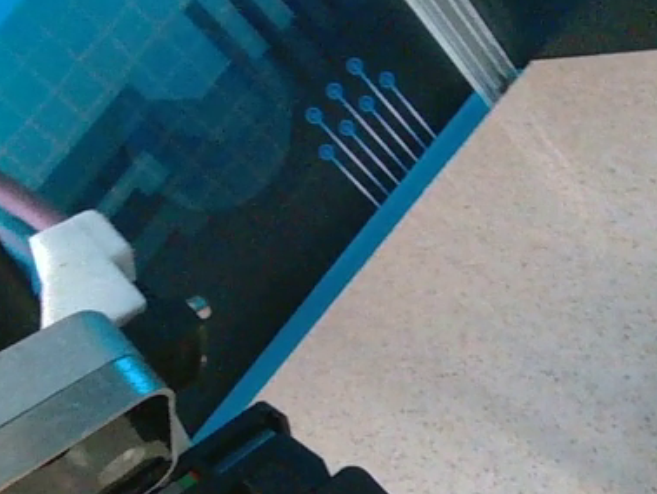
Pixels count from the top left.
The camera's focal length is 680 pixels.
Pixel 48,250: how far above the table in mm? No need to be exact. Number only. 329
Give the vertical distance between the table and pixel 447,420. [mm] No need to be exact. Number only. 0
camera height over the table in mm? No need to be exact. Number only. 349
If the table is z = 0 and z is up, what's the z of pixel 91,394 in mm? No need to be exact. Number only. 314
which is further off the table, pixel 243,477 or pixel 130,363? pixel 130,363
